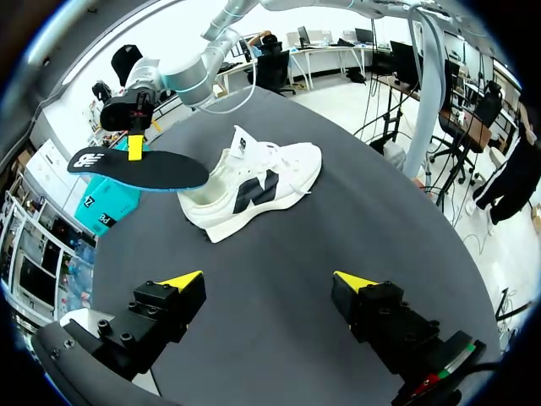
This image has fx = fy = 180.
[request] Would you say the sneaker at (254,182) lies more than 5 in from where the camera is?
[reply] yes
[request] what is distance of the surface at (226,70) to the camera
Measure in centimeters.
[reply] 201.2 cm
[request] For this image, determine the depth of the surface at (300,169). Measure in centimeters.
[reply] 31.4 cm
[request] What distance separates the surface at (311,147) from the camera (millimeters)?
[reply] 338 mm
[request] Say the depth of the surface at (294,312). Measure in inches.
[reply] 8.9 in
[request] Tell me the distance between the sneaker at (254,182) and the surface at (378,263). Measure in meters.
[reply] 0.241 m
